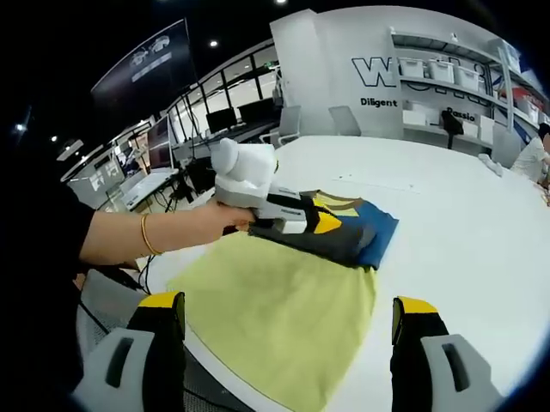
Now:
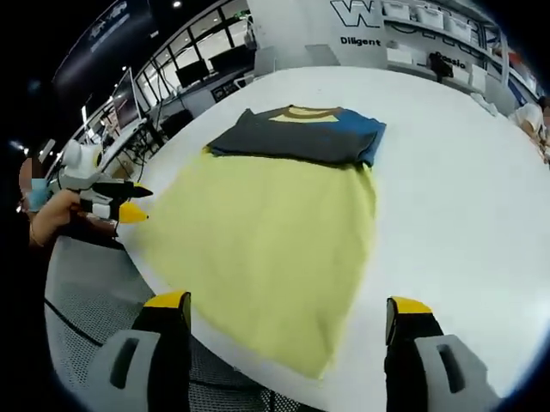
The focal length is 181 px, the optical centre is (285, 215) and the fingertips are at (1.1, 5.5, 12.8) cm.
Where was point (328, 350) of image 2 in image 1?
[322, 402]
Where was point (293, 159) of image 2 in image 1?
[313, 254]
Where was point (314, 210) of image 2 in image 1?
[326, 304]
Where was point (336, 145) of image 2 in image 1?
[352, 245]
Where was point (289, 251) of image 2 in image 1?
[304, 332]
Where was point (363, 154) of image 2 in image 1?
[372, 257]
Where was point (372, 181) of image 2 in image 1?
[375, 284]
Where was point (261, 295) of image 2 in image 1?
[278, 360]
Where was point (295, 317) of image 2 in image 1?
[302, 377]
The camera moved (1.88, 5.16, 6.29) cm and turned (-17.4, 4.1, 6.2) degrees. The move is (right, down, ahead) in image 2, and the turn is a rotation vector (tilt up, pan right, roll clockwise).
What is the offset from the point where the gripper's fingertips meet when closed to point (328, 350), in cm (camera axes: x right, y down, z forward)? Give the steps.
Match in image 1: (322, 402)
Lens distortion: too large to triangulate
Estimated depth ≈ 11.5 cm
Right of the camera ≈ 3.5 cm
Down from the camera ≈ 11.1 cm
From the fingertips = (right, down, depth) − fingertips = (3.5, 11.1, 11.5) − (1.1, 5.5, 12.8) = (2.4, 5.6, -1.3) cm
Would the fingertips close on that exact spot? no
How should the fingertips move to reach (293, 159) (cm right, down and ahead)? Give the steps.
Match in image 1: (313, 254)
Lens distortion: too large to triangulate
Estimated depth ≈ 26.2 cm
Right of the camera ≈ 1.2 cm
Down from the camera ≈ -8.4 cm
From the fingertips = (right, down, depth) − fingertips = (1.2, -8.4, 26.2) − (1.1, 5.5, 12.8) = (0.1, -13.9, 13.4) cm
Would the fingertips close on that exact spot? no
